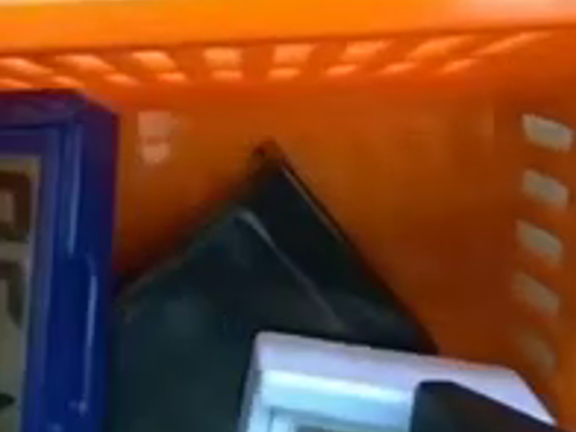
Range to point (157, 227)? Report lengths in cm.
14.6 centimeters
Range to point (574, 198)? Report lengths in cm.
12.5 centimeters
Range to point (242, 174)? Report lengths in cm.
14.4 centimeters
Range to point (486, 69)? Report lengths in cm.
11.5 centimeters
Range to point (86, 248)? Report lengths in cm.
12.5 centimeters
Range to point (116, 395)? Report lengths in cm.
13.6 centimeters
